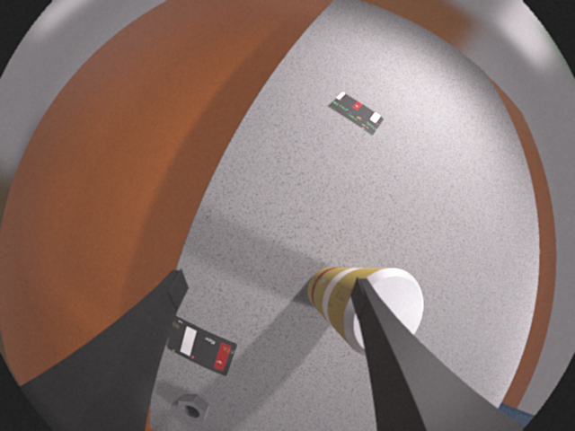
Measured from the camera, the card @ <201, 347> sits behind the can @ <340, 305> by 9.1 cm.
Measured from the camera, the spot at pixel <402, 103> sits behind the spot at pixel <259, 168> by 5.3 cm.
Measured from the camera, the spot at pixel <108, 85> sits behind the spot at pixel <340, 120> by 83.2 cm.
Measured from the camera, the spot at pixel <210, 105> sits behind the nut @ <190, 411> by 86.1 cm.
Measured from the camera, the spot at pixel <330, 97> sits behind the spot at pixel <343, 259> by 6.2 cm.
